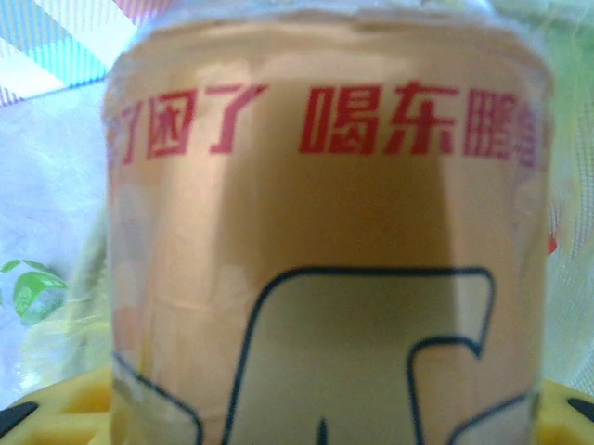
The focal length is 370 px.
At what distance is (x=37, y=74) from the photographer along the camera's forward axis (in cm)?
55.4

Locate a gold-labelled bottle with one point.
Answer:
[325, 232]

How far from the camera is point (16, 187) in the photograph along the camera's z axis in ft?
1.838

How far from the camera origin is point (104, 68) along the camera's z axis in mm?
555

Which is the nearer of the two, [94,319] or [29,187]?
[94,319]

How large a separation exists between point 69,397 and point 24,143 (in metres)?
0.665

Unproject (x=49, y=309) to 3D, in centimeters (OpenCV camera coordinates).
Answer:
(-30.0, 10.5, 44.6)

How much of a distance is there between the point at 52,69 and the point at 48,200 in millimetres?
200

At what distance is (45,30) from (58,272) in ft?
1.068

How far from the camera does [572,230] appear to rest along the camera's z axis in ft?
0.674

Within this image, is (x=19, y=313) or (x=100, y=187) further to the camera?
(x=100, y=187)

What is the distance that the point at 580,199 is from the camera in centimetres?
19.1

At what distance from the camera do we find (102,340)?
0.492ft

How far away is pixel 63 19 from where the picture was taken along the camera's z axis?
468 millimetres

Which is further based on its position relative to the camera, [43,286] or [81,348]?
[43,286]

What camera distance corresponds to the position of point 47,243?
0.518 meters

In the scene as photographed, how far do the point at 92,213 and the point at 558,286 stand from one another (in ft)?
1.752

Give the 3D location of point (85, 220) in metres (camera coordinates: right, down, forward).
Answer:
(-0.292, -0.005, 0.511)
